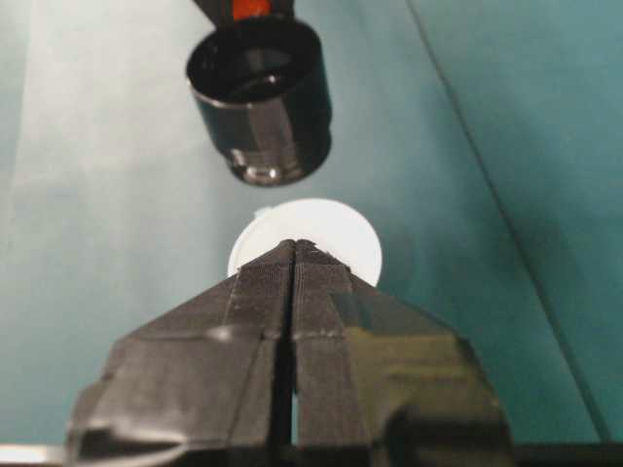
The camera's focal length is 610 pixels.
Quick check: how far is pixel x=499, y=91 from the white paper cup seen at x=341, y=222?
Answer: approx. 20.5 cm
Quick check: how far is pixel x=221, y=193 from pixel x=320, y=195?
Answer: approx. 7.1 cm
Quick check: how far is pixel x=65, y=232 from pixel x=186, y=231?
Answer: approx. 9.1 cm
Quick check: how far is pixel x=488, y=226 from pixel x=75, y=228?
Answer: approx. 28.5 cm
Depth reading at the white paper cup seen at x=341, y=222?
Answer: approx. 32.5 cm
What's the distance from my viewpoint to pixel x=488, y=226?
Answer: approx. 38.7 cm
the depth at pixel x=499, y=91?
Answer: approx. 45.2 cm
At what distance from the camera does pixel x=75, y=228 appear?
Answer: approx. 43.2 cm
